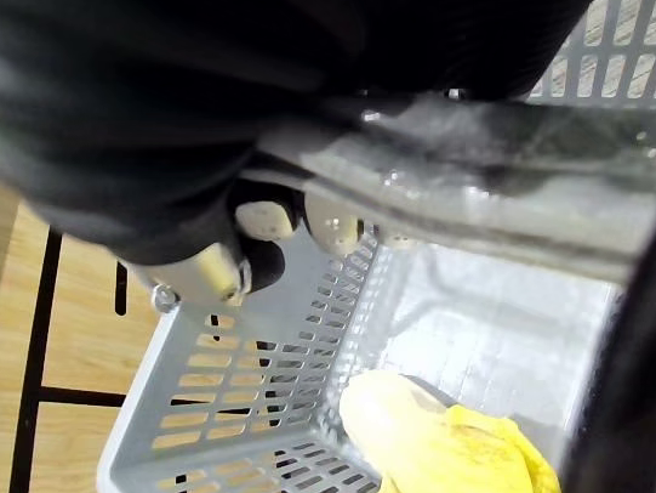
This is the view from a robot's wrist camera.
### Tell me which of the surface at (125, 249) and the basket handle at pixel (483, 185) is more distant from the lens.
The surface at (125, 249)

### If I'm looking through this camera, how far away is the surface at (372, 287)?
Roughly 0.369 m

### Estimate depth: the surface at (626, 351).
Roughly 0.059 m

### How far is the surface at (153, 147) from me, looking through this camera?
Roughly 0.060 m

### Checking: how far is the basket handle at pixel (483, 185) from the surface at (224, 366)?
Roughly 0.248 m

### I'm trying to figure out if the surface at (224, 366) or the surface at (452, 97) is closer to the camera. Which?
The surface at (452, 97)

### Would you say the surface at (306, 67) sits under 0.044 m away from the camera? (Y/N)
N

### How far from the surface at (125, 249) is the surface at (306, 67)?
Roughly 0.056 m

